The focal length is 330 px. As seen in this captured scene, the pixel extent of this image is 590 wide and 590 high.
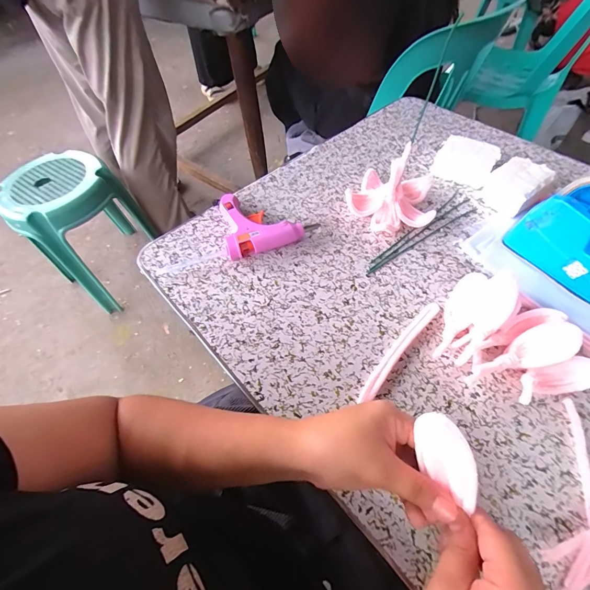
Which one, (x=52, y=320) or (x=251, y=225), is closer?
(x=251, y=225)

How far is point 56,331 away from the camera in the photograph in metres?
1.193

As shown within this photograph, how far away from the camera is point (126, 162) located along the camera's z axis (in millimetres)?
984

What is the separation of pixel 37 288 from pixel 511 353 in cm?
152.5

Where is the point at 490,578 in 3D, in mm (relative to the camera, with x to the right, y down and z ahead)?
(103, 148, 172)

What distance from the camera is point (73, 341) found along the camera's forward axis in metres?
1.160

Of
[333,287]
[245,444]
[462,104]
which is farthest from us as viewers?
[462,104]

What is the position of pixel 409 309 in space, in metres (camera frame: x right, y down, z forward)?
(0.130, 0.017, 0.374)

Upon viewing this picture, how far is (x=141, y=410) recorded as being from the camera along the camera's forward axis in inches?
10.91

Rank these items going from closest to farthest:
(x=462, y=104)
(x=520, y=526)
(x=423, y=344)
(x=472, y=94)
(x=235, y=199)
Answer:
(x=520, y=526), (x=423, y=344), (x=235, y=199), (x=472, y=94), (x=462, y=104)

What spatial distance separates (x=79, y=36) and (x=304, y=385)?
0.887m

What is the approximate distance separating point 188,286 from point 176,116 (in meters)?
1.873

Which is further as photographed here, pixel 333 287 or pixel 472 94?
pixel 472 94

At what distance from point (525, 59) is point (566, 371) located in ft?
4.714

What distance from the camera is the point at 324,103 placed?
897 millimetres

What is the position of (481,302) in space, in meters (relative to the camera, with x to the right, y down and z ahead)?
(0.195, 0.008, 0.344)

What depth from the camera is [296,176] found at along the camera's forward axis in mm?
511

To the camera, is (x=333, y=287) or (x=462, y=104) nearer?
(x=333, y=287)

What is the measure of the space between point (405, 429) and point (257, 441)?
0.104m

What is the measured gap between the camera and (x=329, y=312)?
375 millimetres

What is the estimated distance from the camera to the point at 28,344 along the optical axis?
1.127 meters

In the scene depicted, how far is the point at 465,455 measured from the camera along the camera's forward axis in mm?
198

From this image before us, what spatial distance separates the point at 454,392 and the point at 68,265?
1138mm
